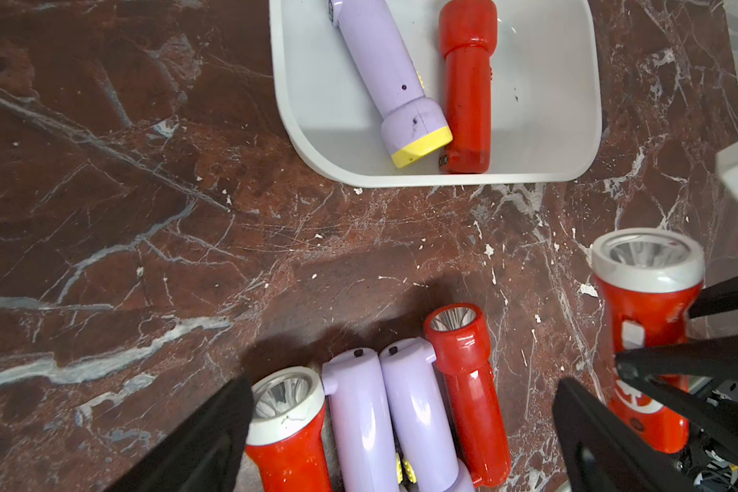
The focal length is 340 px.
**Question:** In a per-half count of items, which half's total, left or right, does the red flashlight not add to?
**Answer:** Left

**Question:** In the camera image, if the gripper moves a little to the left, is it moving away from or toward the red flashlight?
**Answer:** Away from

